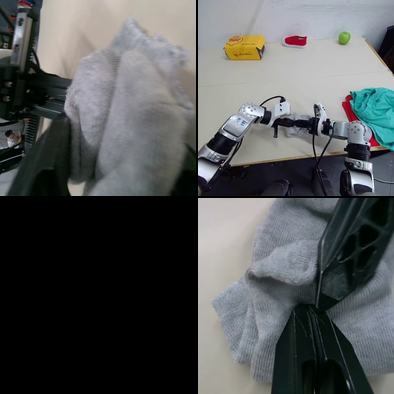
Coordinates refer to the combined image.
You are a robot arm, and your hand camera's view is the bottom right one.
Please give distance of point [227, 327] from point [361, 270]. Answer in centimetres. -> 7.5 cm
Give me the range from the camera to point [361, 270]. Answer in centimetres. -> 7.4 cm
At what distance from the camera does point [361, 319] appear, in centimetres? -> 8.7 cm
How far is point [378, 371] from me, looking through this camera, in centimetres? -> 7.9 cm
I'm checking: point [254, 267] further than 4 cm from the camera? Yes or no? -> yes
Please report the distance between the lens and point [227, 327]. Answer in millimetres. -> 88 mm
